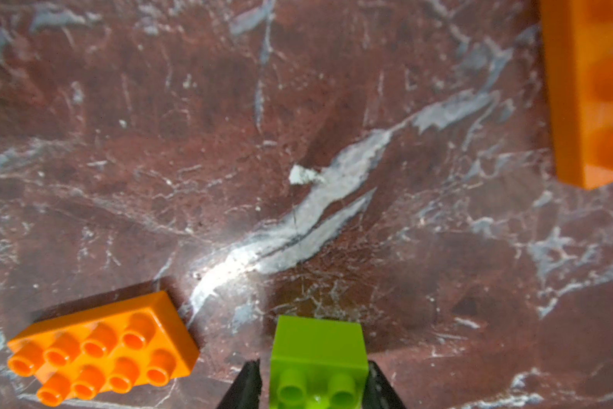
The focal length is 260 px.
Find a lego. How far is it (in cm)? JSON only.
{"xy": [118, 346], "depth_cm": 9.6}
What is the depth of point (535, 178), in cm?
7.8
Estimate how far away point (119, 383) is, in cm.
10.0
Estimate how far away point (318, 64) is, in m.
0.069
